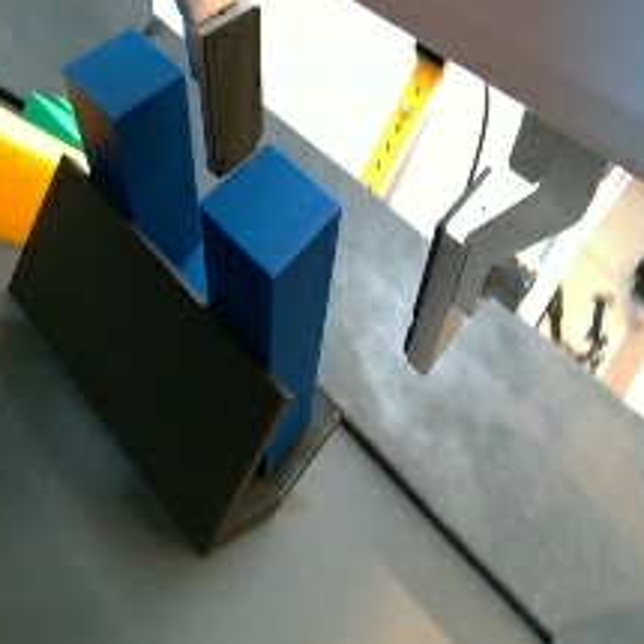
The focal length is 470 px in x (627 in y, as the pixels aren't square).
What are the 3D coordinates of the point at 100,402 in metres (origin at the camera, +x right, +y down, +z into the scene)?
(-0.080, 0.022, 0.164)

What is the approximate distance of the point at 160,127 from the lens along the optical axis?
161 mm

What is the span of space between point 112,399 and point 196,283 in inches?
2.12

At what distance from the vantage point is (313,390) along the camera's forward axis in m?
0.20

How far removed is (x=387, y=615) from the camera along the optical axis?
203 millimetres

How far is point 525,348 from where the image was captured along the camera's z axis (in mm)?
442

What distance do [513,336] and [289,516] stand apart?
31.2 centimetres

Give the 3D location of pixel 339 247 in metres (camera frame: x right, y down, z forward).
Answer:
(0.017, -0.055, 0.465)

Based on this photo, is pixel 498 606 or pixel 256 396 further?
pixel 498 606

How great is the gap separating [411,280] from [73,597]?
0.39m

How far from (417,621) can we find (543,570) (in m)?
0.17

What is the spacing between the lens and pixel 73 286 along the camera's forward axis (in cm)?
17.1

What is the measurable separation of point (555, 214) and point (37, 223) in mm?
181

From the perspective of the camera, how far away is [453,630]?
0.778 feet

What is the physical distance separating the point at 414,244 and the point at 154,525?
0.39 metres

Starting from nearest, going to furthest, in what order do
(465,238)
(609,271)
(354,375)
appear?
(465,238) < (354,375) < (609,271)

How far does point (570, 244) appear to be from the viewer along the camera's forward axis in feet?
1.75

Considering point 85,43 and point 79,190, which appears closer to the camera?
point 79,190

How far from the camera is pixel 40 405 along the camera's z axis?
0.479ft

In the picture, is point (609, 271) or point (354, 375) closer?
point (354, 375)

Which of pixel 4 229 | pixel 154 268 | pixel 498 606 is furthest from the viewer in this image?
pixel 498 606

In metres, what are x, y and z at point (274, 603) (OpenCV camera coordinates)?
(-0.016, 0.071, 0.155)

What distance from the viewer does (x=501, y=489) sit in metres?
0.37
